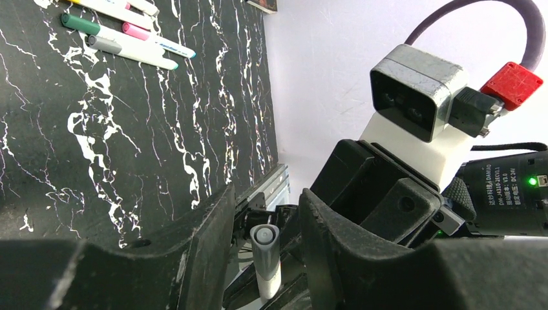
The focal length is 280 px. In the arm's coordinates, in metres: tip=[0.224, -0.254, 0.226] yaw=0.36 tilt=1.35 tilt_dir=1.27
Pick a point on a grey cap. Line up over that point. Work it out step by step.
Grey cap: at (99, 43)
Where the gripper would land: (19, 181)
Offset right in the picture ≈ 0.063 m
Offset up in the picture ≈ 0.136 m
Picture right, in the arm's axes = (cos(yaw), sin(yaw)) = (cos(0.36), sin(0.36)) = (0.936, 0.352)
Picture up, in the arm's axes = (-sin(yaw), cos(yaw)) = (-0.352, 0.936)
Move = offset right × picture right + offset up × picture up = 0.063 × (0.936, 0.352) + 0.136 × (-0.352, 0.936) = (0.011, 0.149) m
New position = tip + move = (0.224, -0.254) + (0.011, 0.149) = (0.235, -0.105) m
Distance to move = √(0.011² + 0.149²) = 0.149 m
Lined up before moving (within 0.02 m)? 0.149 ≥ 0.02, so no
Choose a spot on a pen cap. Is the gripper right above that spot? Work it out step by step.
Pen cap: at (75, 22)
Where the gripper would land: (19, 181)
Offset right in the picture ≈ 0.039 m
Offset up in the picture ≈ 0.146 m
Picture right, in the arm's axes = (cos(yaw), sin(yaw)) = (cos(0.36), sin(0.36)) = (0.936, 0.352)
Picture up, in the arm's axes = (-sin(yaw), cos(yaw)) = (-0.352, 0.936)
Move = offset right × picture right + offset up × picture up = 0.039 × (0.936, 0.352) + 0.146 × (-0.352, 0.936) = (-0.015, 0.150) m
New position = tip + move = (0.224, -0.254) + (-0.015, 0.150) = (0.209, -0.104) m
Distance to move = √((-0.015)² + 0.150²) = 0.151 m
Lined up (within 0.02 m)? 0.151 ≥ 0.02, so no
